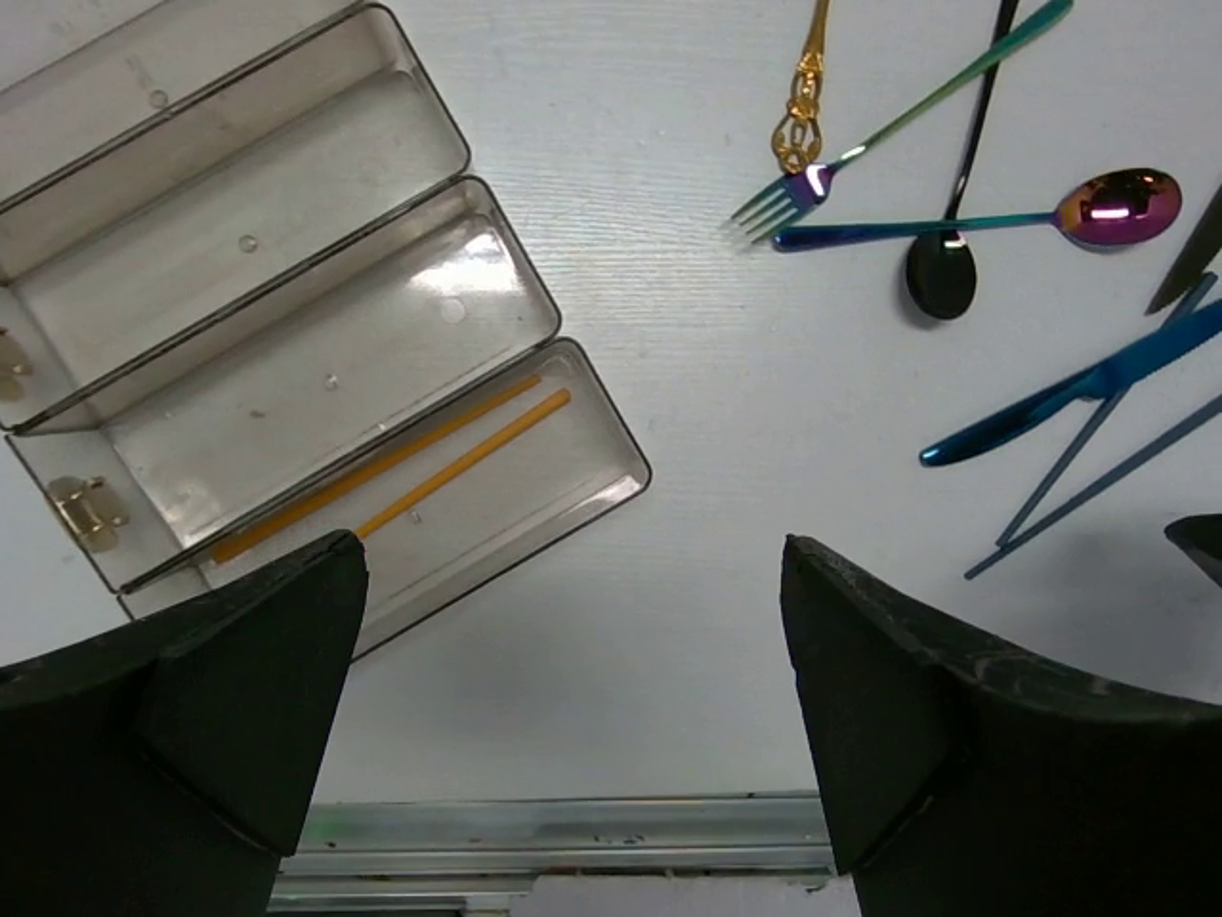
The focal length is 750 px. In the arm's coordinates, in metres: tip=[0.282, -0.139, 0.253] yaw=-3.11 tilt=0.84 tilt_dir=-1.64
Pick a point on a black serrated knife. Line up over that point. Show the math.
Black serrated knife: pixel (1203, 243)
Going straight down, the gripper lands at: (537, 475)
Error right in the picture ~ 0.363 m
Error up in the picture ~ 0.128 m
Picture right, in the arm's axes = (cos(yaw), sin(yaw)) = (cos(-3.11), sin(-3.11)) = (-1.000, -0.032)
Picture up, in the arm's axes = (-sin(yaw), cos(yaw)) = (0.032, -1.000)
Move = error right * picture right + error up * picture up = 0.363 * (-1.000, -0.032) + 0.128 * (0.032, -1.000) = (-0.359, -0.140) m
New position = tip + move = (0.282, -0.139) + (-0.359, -0.140) = (-0.077, -0.279) m
Distance to move = sqrt((-0.359)**2 + (-0.140)**2) = 0.385 m
Already lined up (within 0.02 m)? 0.385 >= 0.02, so no
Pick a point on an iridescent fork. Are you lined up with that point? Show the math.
Iridescent fork: pixel (791, 195)
Going straight down, the gripper lands at: (537, 475)
Error right in the picture ~ 0.131 m
Error up in the picture ~ 0.146 m
Picture right, in the arm's axes = (cos(yaw), sin(yaw)) = (cos(-3.11), sin(-3.11)) = (-1.000, -0.032)
Picture up, in the arm's axes = (-sin(yaw), cos(yaw)) = (0.032, -1.000)
Move = error right * picture right + error up * picture up = 0.131 * (-1.000, -0.032) + 0.146 * (0.032, -1.000) = (-0.126, -0.150) m
New position = tip + move = (0.282, -0.139) + (-0.126, -0.150) = (0.156, -0.289) m
Distance to move = sqrt((-0.126)**2 + (-0.150)**2) = 0.196 m
Lined up (within 0.02 m)? 0.196 >= 0.02, so no
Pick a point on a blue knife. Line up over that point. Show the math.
Blue knife: pixel (1165, 344)
Going straight down, the gripper lands at: (537, 475)
Error right in the picture ~ 0.344 m
Error up in the picture ~ 0.073 m
Picture right, in the arm's axes = (cos(yaw), sin(yaw)) = (cos(-3.11), sin(-3.11)) = (-1.000, -0.032)
Picture up, in the arm's axes = (-sin(yaw), cos(yaw)) = (0.032, -1.000)
Move = error right * picture right + error up * picture up = 0.344 * (-1.000, -0.032) + 0.073 * (0.032, -1.000) = (-0.342, -0.084) m
New position = tip + move = (0.282, -0.139) + (-0.342, -0.084) = (-0.060, -0.223) m
Distance to move = sqrt((-0.342)**2 + (-0.084)**2) = 0.352 m
Already lined up (within 0.02 m)? 0.352 >= 0.02, so no
